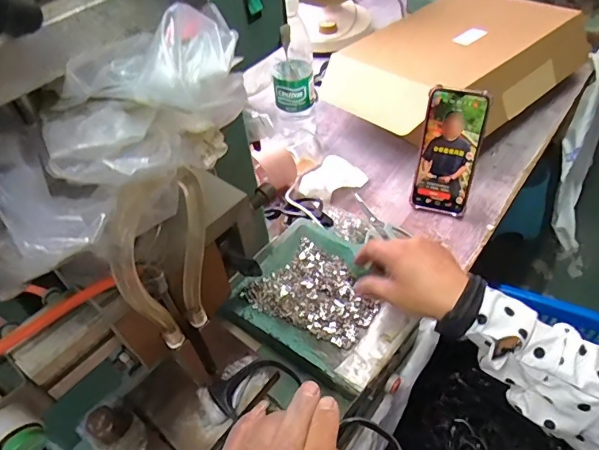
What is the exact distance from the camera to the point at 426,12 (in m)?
1.022

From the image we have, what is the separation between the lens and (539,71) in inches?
30.14

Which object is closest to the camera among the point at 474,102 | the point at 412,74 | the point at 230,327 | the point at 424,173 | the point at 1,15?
the point at 1,15

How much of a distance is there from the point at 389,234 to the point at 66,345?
46.5 centimetres

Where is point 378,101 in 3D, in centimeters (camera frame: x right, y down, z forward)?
(14.2, -21.9, 81.3)

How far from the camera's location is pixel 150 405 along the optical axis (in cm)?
30.2

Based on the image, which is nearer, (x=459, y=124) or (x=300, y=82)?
(x=459, y=124)

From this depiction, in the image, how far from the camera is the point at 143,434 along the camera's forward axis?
11.08 inches

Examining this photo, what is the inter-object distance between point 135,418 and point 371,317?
0.259 metres

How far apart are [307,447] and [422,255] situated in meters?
0.211

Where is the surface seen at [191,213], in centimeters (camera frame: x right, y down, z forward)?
(-4.9, -0.5, 21.2)

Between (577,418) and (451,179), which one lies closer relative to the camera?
(577,418)

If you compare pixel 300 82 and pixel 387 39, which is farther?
pixel 387 39

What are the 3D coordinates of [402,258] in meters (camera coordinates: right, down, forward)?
(0.093, 0.030, 0.404)

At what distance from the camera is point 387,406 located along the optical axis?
1.539ft

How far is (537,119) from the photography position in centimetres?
79.4

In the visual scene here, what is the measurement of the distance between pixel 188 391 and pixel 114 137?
219 millimetres

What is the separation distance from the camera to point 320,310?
1.593 ft

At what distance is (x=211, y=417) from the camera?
0.292m

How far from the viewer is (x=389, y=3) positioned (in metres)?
1.194

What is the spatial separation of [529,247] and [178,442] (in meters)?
1.576

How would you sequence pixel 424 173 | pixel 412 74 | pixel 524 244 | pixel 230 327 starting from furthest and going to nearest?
1. pixel 524 244
2. pixel 412 74
3. pixel 424 173
4. pixel 230 327

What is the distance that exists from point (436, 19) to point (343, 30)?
222 mm
